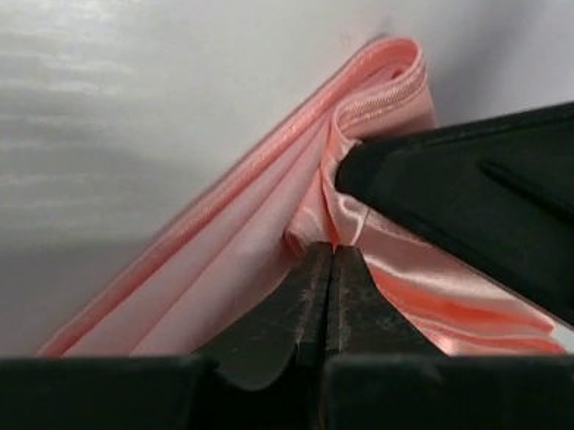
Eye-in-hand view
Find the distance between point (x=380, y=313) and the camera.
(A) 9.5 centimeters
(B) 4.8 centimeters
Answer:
A
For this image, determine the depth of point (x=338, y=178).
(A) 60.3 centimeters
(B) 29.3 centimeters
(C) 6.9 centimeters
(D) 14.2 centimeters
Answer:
D
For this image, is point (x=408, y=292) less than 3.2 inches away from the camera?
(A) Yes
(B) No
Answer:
B
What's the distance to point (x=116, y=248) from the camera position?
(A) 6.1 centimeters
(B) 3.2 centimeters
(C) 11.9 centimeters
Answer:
C
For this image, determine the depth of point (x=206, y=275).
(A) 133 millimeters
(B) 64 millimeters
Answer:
A
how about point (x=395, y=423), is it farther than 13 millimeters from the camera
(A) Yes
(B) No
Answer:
A
